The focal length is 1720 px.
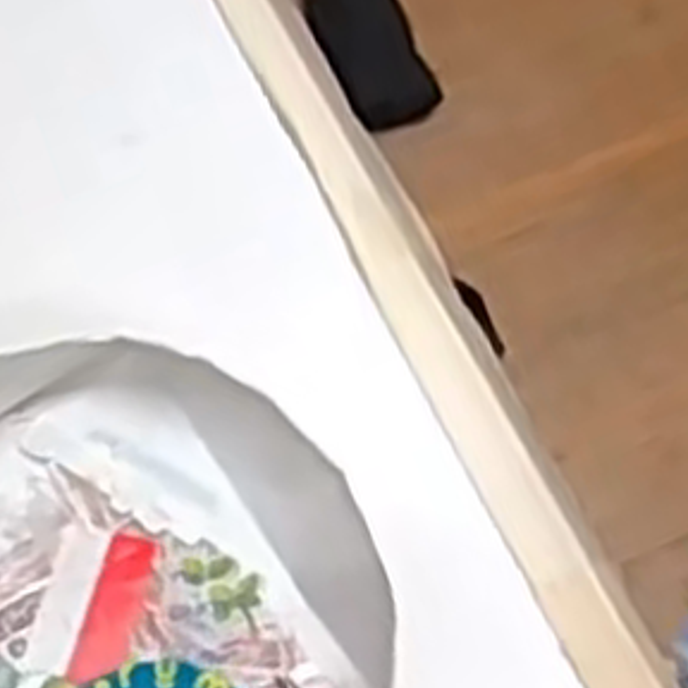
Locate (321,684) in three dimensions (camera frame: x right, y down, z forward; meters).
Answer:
(-0.008, 0.112, 0.567)

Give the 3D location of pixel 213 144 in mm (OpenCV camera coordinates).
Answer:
(-48, -74, 635)

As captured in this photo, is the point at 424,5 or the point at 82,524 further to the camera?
the point at 424,5

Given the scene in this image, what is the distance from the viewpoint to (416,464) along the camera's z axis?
0.601m

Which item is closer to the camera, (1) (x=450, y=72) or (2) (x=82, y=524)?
(2) (x=82, y=524)

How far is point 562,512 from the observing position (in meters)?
0.607

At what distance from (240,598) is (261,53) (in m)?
0.211

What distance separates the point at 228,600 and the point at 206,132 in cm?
17.7

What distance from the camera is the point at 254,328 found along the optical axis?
613 mm

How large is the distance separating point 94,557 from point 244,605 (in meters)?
0.053

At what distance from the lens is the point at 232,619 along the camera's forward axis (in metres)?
0.568

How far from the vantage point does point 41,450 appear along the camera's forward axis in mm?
585

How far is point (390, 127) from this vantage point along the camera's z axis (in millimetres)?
828

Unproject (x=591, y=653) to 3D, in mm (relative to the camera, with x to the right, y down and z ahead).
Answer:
(82, 103, 585)

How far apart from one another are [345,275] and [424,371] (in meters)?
0.045

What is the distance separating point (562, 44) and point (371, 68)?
0.324 ft

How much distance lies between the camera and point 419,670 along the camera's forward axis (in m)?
0.574

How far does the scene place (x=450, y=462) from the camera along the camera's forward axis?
1.980ft

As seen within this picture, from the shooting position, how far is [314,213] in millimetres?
631

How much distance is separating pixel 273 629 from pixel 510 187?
323mm
